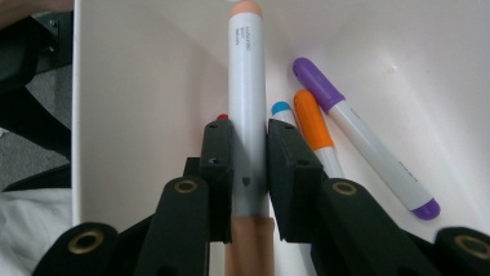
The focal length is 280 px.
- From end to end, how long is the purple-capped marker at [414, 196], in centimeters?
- Best guess, 13.4 cm.
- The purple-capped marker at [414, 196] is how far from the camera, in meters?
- Roughly 0.173 m from the viewpoint.
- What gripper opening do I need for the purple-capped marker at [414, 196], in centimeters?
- I'd estimate 1.4 cm.
